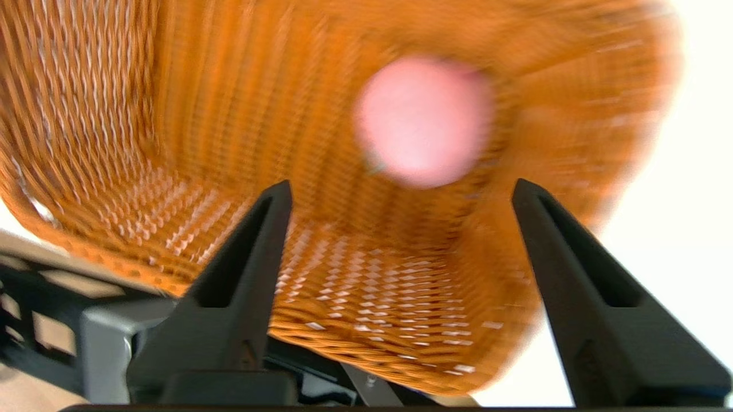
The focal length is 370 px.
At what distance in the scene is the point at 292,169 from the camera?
294 millimetres

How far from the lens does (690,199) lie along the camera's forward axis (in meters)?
0.283

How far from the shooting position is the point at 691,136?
27.1 centimetres

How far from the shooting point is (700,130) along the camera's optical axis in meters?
0.268

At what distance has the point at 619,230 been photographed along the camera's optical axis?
30.0 cm

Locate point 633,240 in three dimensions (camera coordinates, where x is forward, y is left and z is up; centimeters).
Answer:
(30.1, -21.7, -2.8)

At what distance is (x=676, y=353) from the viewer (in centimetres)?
7.2

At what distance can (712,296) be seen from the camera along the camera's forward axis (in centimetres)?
30.0

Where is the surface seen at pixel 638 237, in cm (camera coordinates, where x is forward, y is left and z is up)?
(29.9, -22.1, -2.5)

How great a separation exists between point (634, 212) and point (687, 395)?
0.906 ft

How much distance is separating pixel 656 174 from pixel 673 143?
25mm

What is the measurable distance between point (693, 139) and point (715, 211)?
60 mm

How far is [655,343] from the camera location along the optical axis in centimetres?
7.4

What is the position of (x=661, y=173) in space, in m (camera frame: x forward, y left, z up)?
(0.282, -0.226, 0.025)

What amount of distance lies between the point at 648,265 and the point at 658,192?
6.2 cm

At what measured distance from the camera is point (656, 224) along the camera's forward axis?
29.3 cm
